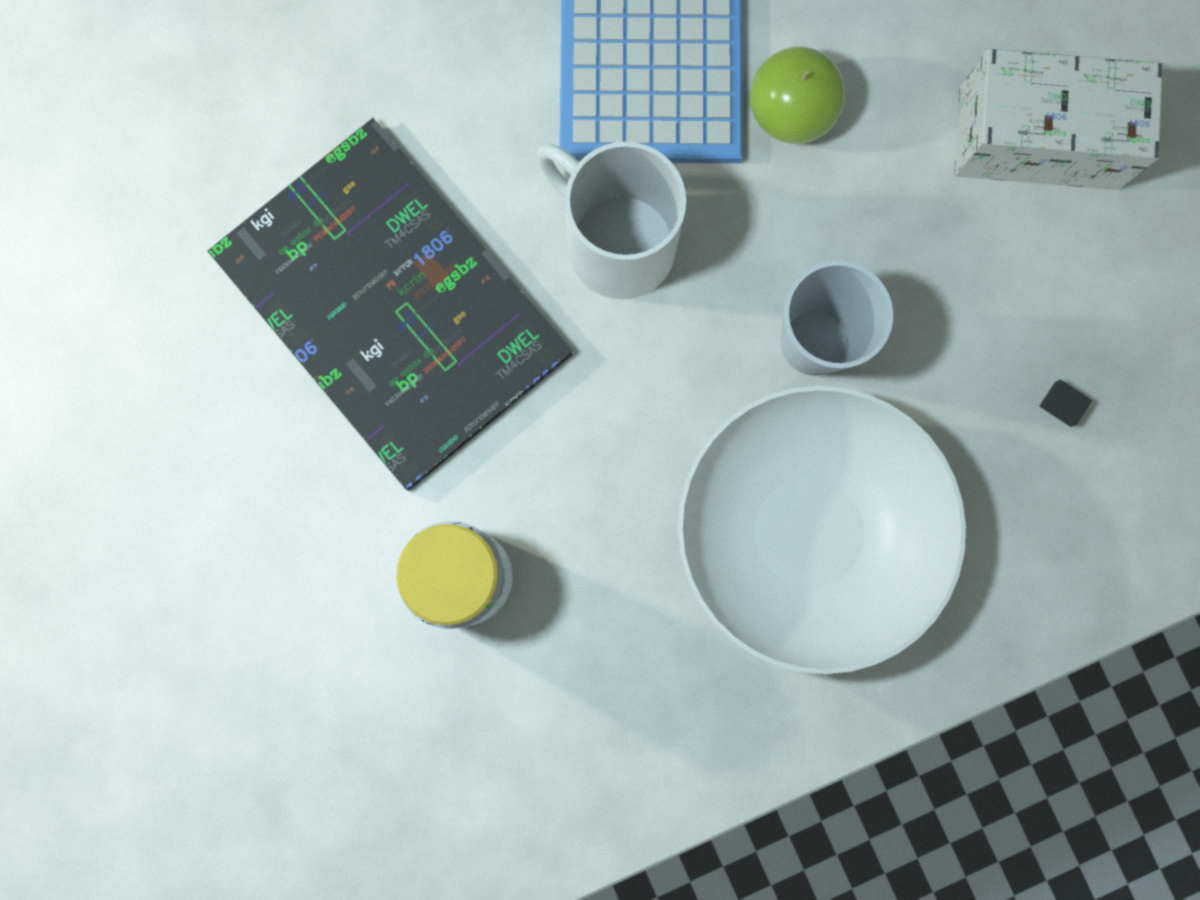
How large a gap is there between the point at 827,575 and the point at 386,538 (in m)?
0.307

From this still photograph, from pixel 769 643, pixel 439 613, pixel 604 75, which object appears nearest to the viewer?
pixel 439 613

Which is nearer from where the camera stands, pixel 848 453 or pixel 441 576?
pixel 441 576

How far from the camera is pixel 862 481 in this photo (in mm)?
922

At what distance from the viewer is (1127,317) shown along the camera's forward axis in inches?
37.07

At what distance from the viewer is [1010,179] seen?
948mm

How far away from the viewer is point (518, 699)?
2.990 ft

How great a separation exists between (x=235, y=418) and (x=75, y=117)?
250mm

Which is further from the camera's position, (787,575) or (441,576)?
(787,575)

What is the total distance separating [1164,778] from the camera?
1.830 metres

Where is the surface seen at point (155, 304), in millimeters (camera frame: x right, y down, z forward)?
(-315, -103, 941)

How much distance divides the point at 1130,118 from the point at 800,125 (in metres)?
0.217

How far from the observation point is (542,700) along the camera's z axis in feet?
2.990

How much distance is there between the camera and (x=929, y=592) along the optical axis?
88.3 cm

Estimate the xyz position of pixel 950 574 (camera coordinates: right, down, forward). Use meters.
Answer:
(0.230, 0.082, 0.871)

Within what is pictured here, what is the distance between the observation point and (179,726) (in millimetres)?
909

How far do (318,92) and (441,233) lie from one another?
0.471 feet
